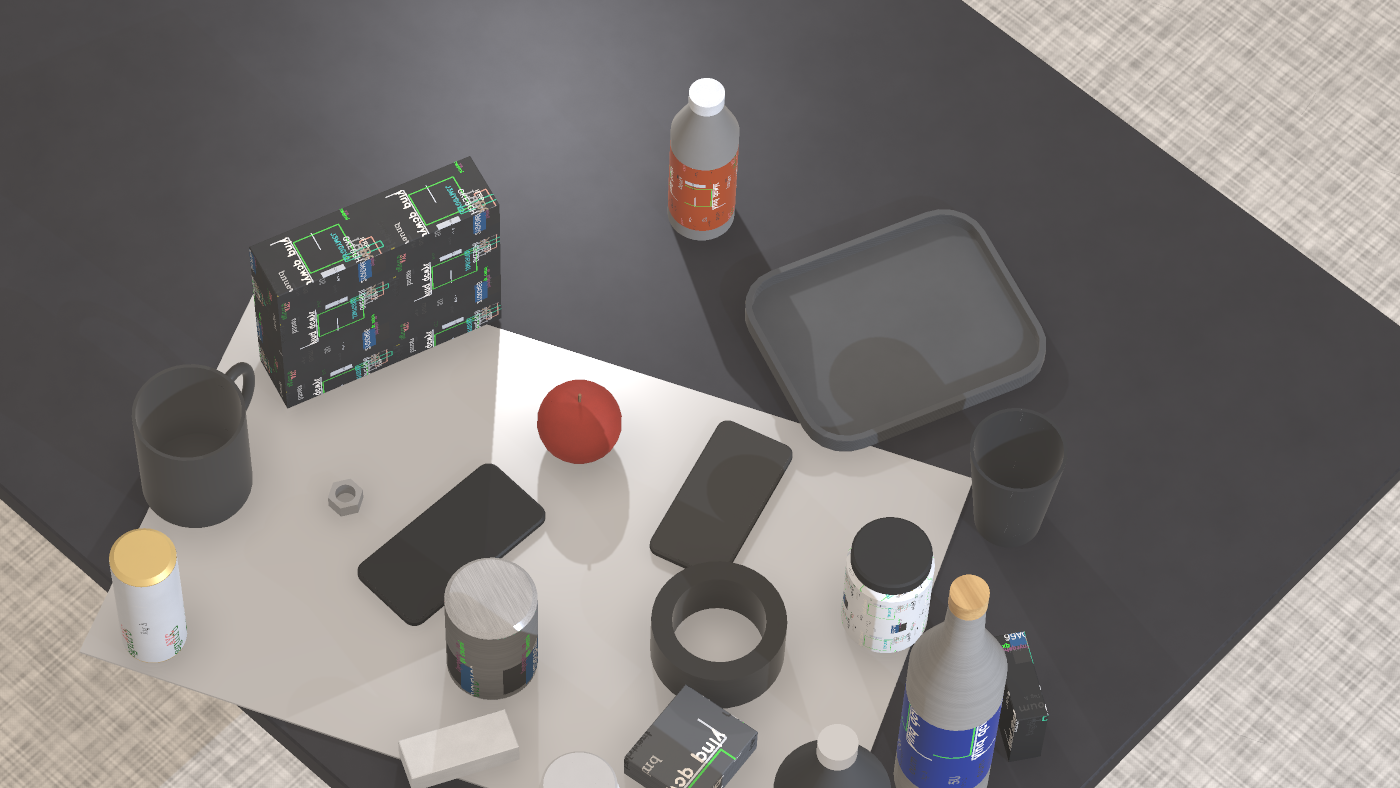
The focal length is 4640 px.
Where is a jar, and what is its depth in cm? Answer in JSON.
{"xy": [887, 585], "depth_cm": 368.7}
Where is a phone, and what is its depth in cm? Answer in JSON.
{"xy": [721, 497], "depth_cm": 384.3}
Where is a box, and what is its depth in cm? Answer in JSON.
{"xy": [691, 745], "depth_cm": 369.7}
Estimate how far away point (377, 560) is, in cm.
380.3
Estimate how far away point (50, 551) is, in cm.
466.7
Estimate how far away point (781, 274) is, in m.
3.953
